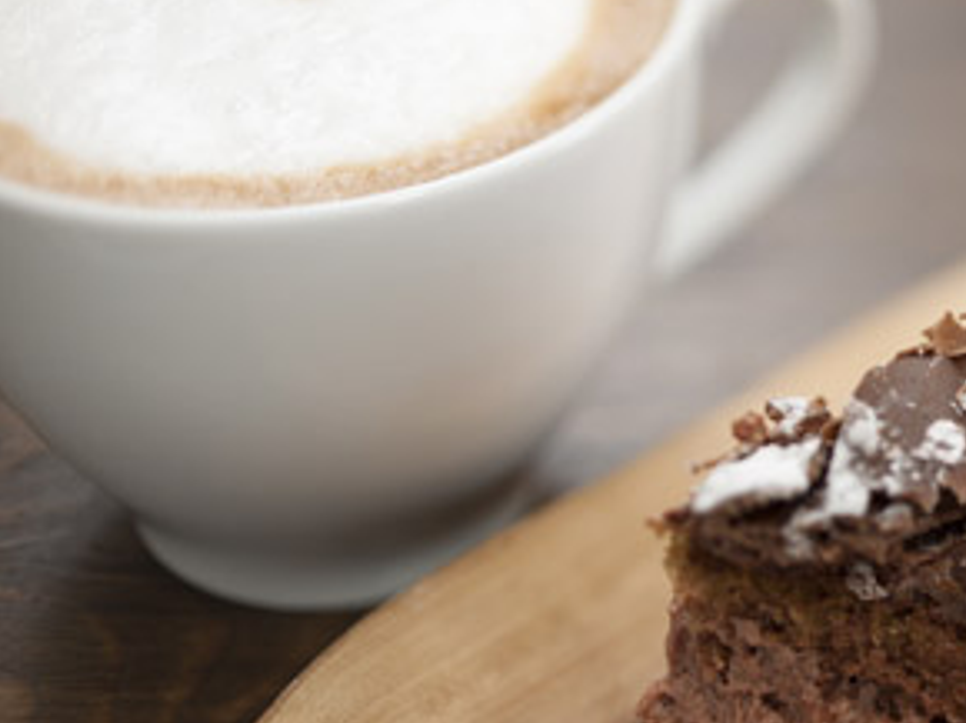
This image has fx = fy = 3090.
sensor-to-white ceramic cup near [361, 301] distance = 0.314 m
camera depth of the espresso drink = 0.314 m
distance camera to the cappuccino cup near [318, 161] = 0.310 m
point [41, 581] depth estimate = 0.308 m
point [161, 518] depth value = 0.329 m
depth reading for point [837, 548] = 0.317 m
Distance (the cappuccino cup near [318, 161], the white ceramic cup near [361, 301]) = 0.015 m
